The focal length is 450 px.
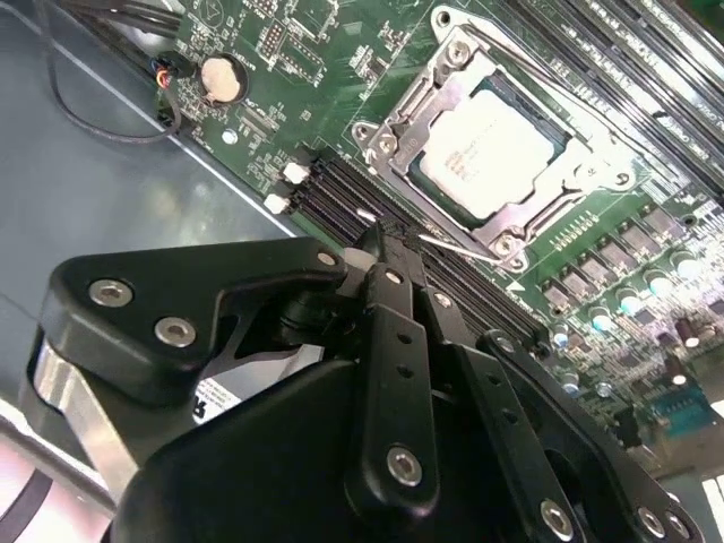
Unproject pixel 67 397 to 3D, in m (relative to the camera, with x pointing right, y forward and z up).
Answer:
(-0.046, 0.070, -0.020)

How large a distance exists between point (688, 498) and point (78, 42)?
36.3 cm

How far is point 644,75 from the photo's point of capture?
157 millimetres

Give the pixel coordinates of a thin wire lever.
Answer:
[458,249]

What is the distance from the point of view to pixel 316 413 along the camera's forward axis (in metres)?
0.07

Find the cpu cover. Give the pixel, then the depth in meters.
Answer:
[398,135], 0.193 meters

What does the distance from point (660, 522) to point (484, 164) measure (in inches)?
5.43

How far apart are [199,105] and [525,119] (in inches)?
6.03

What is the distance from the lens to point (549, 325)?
8.68 inches

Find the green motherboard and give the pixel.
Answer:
[284,68]

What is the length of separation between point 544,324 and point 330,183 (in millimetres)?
125

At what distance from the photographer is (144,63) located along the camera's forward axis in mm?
235

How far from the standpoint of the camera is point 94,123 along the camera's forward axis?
20.6 cm

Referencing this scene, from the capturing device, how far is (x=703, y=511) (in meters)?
0.19

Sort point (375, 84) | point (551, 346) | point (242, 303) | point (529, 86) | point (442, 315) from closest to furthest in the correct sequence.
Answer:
point (242, 303)
point (442, 315)
point (529, 86)
point (375, 84)
point (551, 346)

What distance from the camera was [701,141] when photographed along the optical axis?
6.33 inches

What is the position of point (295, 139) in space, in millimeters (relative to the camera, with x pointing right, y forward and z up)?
(-31, 214, 62)

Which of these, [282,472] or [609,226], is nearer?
[282,472]

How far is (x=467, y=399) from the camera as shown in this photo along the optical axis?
88mm

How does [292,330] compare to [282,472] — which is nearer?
[282,472]
